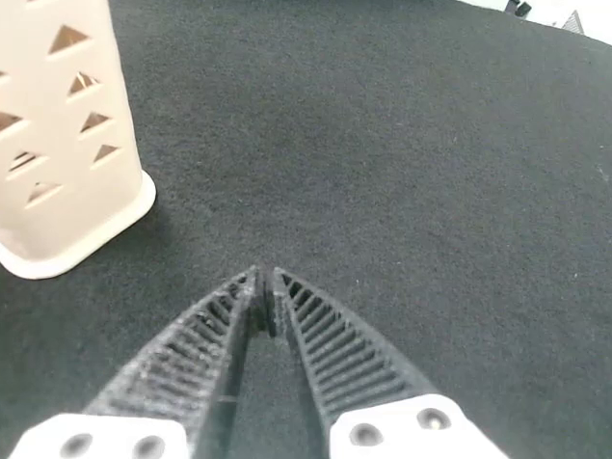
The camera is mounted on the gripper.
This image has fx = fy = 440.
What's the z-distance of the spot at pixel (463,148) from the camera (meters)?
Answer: roughly 0.272m
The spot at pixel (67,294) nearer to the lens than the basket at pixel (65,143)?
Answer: nope
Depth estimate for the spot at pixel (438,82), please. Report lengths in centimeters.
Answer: roughly 30.7cm
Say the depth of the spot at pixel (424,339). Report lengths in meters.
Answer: roughly 0.196m
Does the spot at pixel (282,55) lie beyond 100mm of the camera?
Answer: yep
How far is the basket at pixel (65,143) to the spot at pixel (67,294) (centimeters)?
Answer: roughly 6.6cm
